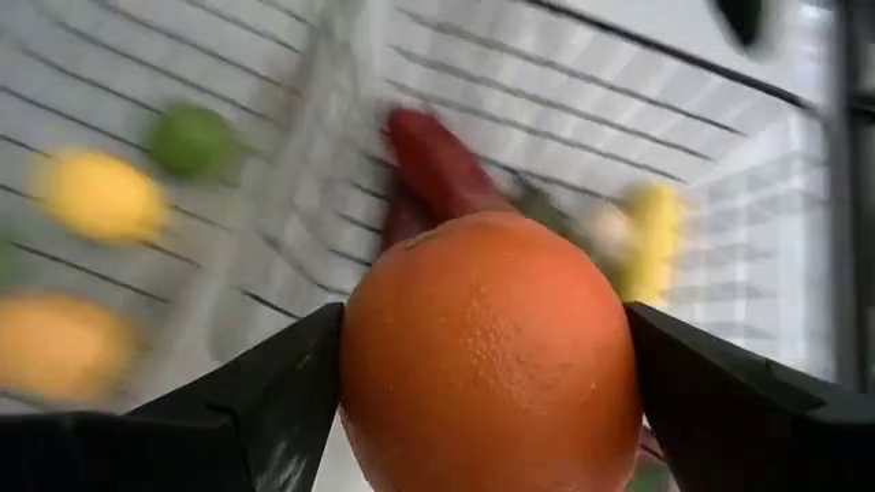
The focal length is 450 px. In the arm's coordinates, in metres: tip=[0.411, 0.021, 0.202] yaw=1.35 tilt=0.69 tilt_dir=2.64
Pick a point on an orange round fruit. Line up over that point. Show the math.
Orange round fruit: at (490, 358)
Where the gripper would land: (485, 324)
Error right in the image ≈ -0.010 m
Error up in the image ≈ -0.010 m
Image right, in the arm's axes = (cos(yaw), sin(yaw)) = (cos(1.35), sin(1.35)) = (0.219, 0.976)
Image up, in the arm's axes = (-sin(yaw), cos(yaw)) = (-0.976, 0.219)
Move = error right · image right + error up · image up = -0.010 · (0.219, 0.976) + (-0.010) · (-0.976, 0.219) = (0.008, -0.012) m
New position = tip + move = (0.411, 0.021) + (0.008, -0.012) = (0.419, 0.009) m
Distance to move = √(0.008² + (-0.012)²) = 0.014 m
Already lined up (within 0.02 m)? 0.014 < 0.02, so yes
